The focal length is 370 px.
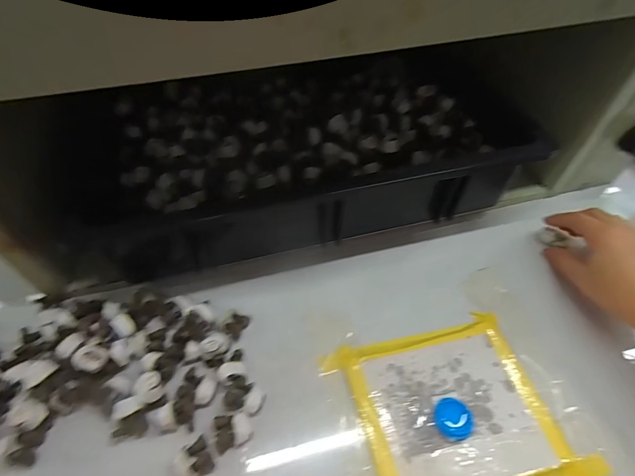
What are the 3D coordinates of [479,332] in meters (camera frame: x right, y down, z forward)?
(0.148, 0.086, 0.344)

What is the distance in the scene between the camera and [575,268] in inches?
13.96

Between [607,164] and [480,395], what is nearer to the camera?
[480,395]

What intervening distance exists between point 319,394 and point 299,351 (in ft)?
0.133

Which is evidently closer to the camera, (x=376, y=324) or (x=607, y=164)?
(x=376, y=324)

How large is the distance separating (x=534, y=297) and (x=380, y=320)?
0.165m

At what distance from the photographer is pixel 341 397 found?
1.009ft

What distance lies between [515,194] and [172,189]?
1.325 feet

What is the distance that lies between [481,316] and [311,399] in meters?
0.183

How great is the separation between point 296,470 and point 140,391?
0.135m

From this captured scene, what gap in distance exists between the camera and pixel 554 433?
295mm

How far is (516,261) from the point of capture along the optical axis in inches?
15.75

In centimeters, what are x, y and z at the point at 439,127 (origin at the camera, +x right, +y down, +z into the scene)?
(14.1, -13.0, 43.6)

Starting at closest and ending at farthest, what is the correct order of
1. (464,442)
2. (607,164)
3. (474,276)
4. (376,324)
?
(464,442)
(376,324)
(474,276)
(607,164)

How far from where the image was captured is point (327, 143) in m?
0.402

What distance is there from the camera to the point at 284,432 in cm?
29.0

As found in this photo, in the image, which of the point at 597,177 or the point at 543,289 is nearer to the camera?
the point at 543,289

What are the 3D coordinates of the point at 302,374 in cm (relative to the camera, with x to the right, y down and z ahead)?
(-1.3, 11.7, 31.5)

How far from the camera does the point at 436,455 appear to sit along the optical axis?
28.3cm

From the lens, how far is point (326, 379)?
1.032 feet

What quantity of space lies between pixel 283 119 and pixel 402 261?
0.694 ft

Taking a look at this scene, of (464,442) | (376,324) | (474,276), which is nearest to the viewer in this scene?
(464,442)

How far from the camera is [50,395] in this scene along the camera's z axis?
0.282 meters
